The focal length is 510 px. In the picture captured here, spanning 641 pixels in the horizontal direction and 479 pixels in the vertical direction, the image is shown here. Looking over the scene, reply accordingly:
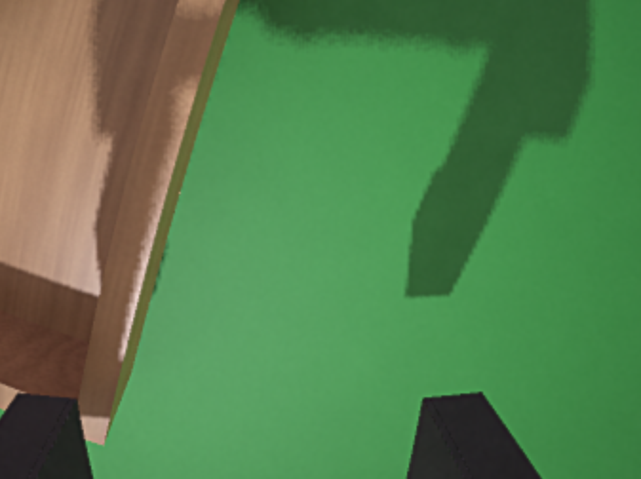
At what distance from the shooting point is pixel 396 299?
13.4 cm

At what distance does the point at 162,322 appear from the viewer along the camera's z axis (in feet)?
0.420

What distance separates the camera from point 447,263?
0.435 feet

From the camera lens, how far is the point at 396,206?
126 mm

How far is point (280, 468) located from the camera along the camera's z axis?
148 mm

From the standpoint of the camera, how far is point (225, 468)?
0.146m
